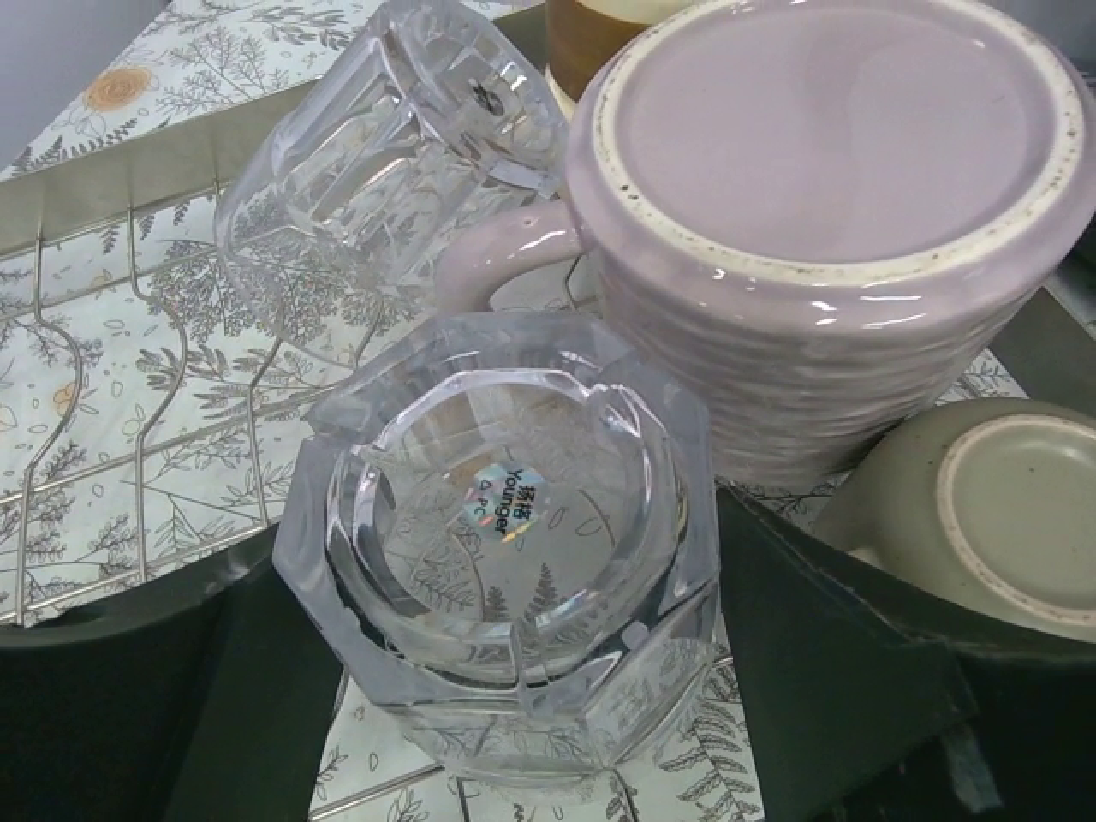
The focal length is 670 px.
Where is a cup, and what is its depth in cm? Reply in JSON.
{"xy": [824, 192], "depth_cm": 12.0}
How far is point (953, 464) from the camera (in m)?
0.125
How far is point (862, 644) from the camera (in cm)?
6.8
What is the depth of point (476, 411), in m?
0.109
